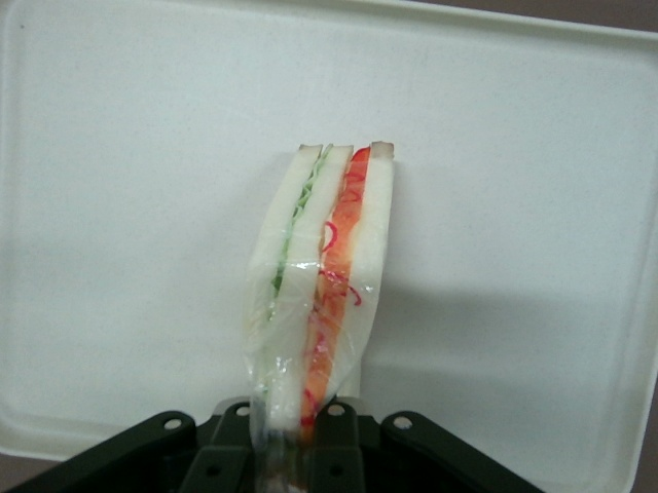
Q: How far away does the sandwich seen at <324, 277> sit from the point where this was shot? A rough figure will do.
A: 13 cm
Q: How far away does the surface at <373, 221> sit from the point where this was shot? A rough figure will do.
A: 15 cm
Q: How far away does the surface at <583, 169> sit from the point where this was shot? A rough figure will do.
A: 21 cm
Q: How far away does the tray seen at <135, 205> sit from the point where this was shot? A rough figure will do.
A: 22 cm
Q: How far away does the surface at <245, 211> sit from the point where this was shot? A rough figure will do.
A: 22 cm
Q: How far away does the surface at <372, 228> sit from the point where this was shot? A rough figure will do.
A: 15 cm
